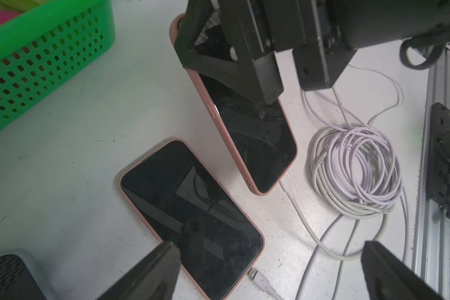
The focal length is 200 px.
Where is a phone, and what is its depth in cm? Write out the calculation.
Pixel: (185, 206)
Edges: (145, 158), (243, 277)
Apparent size = √((243 − 145)² + (277 − 158)²) = 154 px
True size ≈ 14.8 cm
Depth = focal length × true size / apparent size = 200 × 14.8 / 154 = 19.2 cm
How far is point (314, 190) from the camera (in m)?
0.26
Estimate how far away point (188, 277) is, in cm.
18.7
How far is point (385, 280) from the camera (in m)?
0.08
